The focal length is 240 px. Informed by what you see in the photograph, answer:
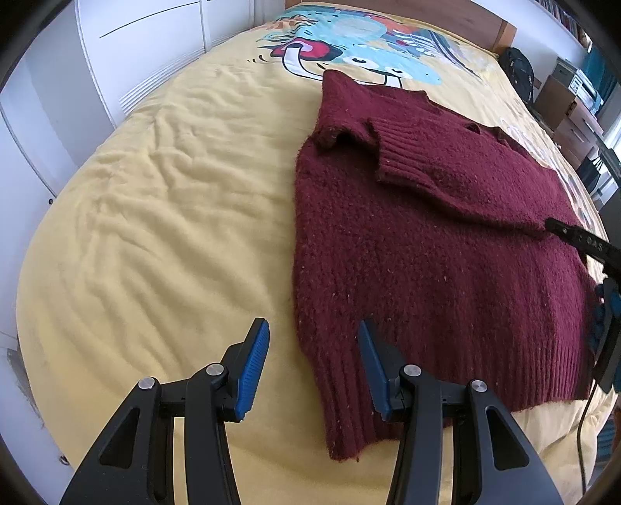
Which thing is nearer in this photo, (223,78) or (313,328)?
(313,328)

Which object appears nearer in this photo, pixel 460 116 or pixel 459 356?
pixel 459 356

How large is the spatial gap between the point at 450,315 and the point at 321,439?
0.451 ft

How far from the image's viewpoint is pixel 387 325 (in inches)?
6.40

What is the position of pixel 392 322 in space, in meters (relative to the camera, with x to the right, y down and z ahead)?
(0.060, 0.044, 0.163)

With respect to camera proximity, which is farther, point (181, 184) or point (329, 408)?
point (181, 184)

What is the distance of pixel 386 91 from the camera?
295 mm

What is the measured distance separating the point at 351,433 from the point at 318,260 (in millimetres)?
127

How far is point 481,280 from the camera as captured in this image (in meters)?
0.18

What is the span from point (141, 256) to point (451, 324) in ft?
0.92

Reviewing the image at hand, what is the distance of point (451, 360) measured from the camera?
0.15m

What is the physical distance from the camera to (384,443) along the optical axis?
0.14 metres

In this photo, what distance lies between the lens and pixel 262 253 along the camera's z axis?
0.617 feet

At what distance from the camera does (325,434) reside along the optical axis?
0.14 m

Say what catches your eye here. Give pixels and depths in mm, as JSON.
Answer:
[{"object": "yellow bed cover", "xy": [174, 202], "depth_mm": 209}, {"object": "dark red knit sweater", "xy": [427, 241], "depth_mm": 188}]

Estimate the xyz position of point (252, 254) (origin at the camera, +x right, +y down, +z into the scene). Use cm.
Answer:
(-4.8, -0.6, 18.8)

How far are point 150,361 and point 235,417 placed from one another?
13.8cm

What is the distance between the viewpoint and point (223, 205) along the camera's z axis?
0.677ft
